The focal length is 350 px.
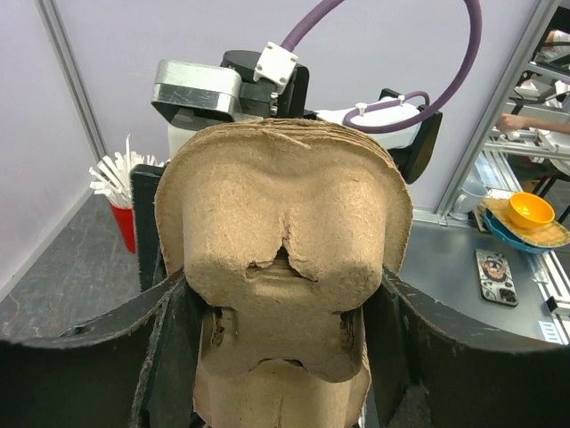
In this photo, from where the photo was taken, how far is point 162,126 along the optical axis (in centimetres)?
95.5

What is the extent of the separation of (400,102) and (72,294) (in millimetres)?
762

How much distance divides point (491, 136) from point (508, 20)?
83.4cm

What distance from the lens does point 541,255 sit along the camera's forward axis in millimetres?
943

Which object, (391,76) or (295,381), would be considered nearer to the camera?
(295,381)

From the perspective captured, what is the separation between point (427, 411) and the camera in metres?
0.073

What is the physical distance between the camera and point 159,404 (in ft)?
0.267

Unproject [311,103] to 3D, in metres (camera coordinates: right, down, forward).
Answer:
(0.052, -0.272, 0.854)

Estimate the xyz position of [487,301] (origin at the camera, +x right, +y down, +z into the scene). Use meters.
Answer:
(0.467, 0.205, 0.818)

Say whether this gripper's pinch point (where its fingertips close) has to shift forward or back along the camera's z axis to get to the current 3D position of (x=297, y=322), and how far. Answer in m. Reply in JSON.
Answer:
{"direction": "back", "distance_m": 0.028}

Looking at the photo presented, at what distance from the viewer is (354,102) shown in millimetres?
838

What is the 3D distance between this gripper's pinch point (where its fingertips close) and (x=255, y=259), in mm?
39

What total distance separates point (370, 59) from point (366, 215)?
29.50 inches

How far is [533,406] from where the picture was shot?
0.045m

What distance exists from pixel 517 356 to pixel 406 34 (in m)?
0.811

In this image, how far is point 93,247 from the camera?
852mm

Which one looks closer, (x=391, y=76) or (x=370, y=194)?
(x=370, y=194)

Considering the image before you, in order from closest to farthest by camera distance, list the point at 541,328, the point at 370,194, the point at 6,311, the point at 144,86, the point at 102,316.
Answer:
the point at 102,316, the point at 370,194, the point at 6,311, the point at 541,328, the point at 144,86

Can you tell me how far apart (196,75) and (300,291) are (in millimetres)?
138

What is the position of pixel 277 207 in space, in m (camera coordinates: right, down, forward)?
(-0.004, -0.003, 0.122)

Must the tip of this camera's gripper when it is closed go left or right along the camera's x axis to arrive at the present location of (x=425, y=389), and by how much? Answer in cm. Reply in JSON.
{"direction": "right", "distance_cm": 3.0}

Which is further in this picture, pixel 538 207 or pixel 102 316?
pixel 538 207

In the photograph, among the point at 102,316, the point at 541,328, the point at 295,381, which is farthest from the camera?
the point at 541,328

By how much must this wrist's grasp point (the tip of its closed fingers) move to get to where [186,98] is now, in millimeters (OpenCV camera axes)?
(-55, -82, 40)

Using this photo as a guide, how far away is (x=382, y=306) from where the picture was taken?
104 millimetres

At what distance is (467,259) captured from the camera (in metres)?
0.905

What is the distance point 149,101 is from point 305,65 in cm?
42.4
